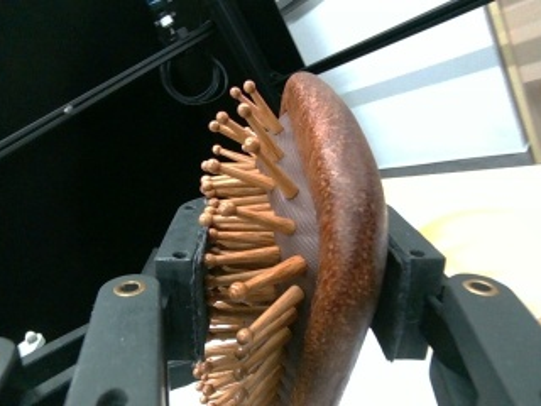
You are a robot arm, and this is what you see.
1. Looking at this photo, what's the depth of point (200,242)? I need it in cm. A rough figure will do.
About 9 centimetres
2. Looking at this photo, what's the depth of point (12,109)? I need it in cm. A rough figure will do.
About 105 centimetres
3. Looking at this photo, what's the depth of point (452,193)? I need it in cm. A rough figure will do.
About 47 centimetres
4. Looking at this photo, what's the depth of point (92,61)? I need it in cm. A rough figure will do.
About 121 centimetres
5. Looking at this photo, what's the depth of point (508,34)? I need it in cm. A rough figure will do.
About 119 centimetres
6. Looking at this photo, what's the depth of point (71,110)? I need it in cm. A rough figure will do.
About 111 centimetres
